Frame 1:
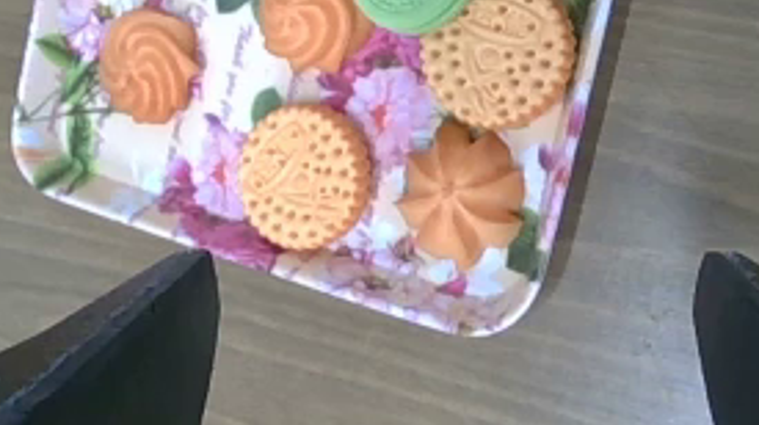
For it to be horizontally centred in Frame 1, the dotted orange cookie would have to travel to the left.
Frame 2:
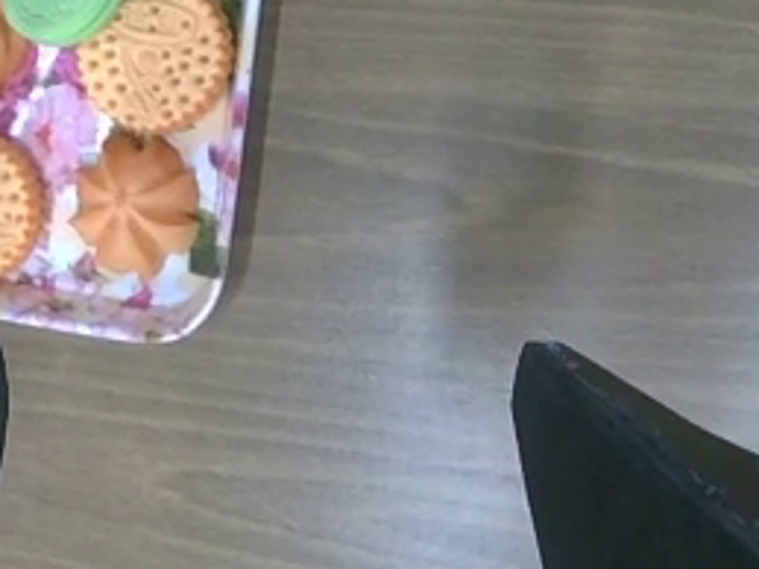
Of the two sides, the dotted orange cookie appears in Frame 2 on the left.
